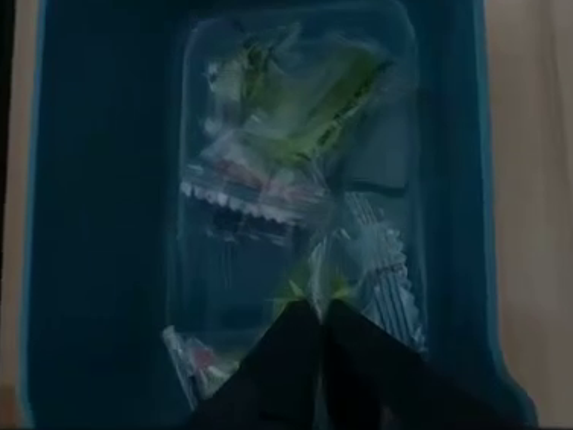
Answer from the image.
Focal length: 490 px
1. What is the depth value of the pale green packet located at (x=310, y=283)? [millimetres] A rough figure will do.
Roughly 135 mm.
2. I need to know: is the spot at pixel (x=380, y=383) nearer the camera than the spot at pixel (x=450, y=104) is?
Yes.
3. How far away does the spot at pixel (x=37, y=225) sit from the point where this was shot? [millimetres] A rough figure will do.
Roughly 102 mm.
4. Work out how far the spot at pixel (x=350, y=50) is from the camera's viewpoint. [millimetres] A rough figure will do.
Roughly 145 mm.
